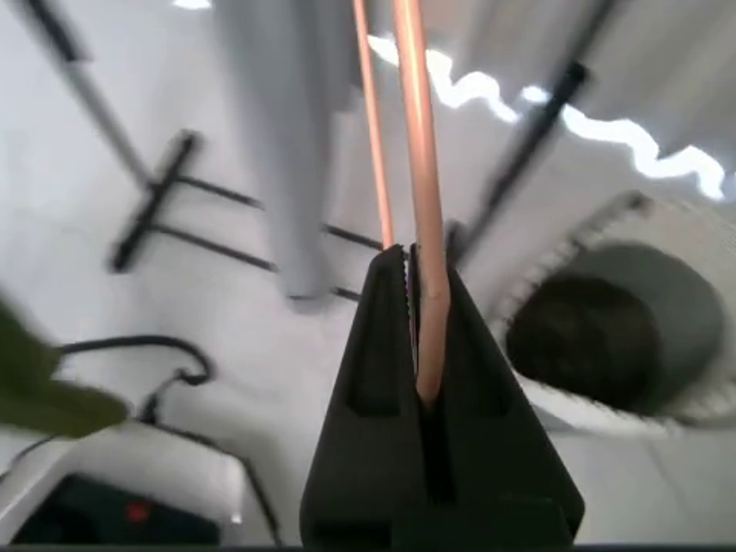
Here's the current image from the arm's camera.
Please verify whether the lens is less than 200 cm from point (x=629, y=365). Yes
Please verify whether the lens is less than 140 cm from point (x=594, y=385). Yes
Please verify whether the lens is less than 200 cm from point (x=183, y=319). Yes
